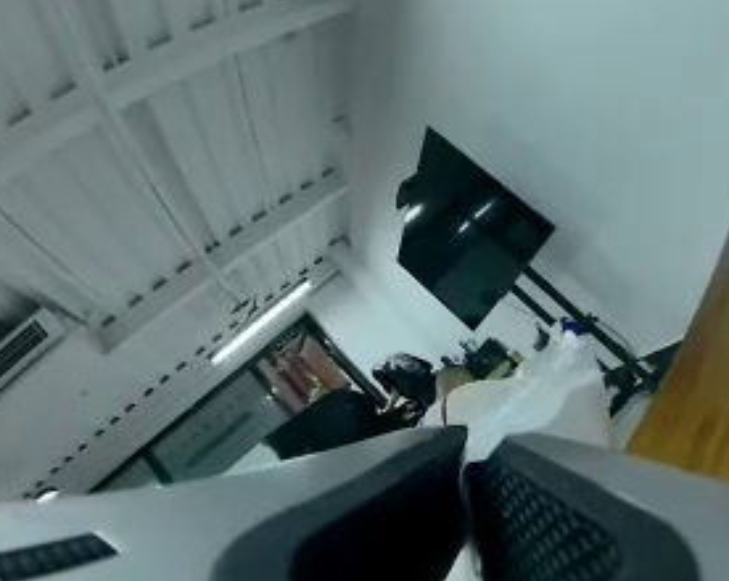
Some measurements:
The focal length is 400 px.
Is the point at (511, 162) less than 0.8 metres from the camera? No
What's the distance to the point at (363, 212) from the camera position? 3.46 metres
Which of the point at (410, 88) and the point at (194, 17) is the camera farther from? The point at (410, 88)
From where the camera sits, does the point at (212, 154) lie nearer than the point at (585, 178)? No
